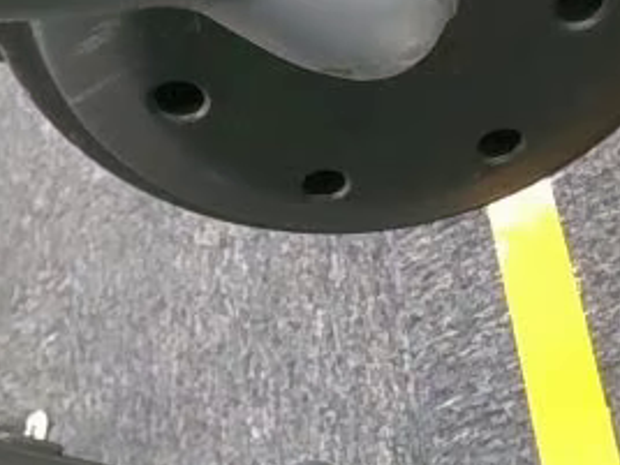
The distance between the camera and the spot at pixel <267, 167> comes out to 18.4 cm.
From where the picture was taken, the spot at pixel <396, 336> is about 87.9 cm away.
The spot at pixel <276, 253> has a depth from the camera of 105.3 cm.
In this image, the depth of the spot at pixel <45, 366> is roughly 127.8 cm.
From the camera's viewpoint, the farther of the spot at pixel <202, 299> and the spot at pixel <447, 292> is the spot at pixel <202, 299>.
From the viewpoint of this photo, the spot at pixel <267, 394> is 96.7 cm away.
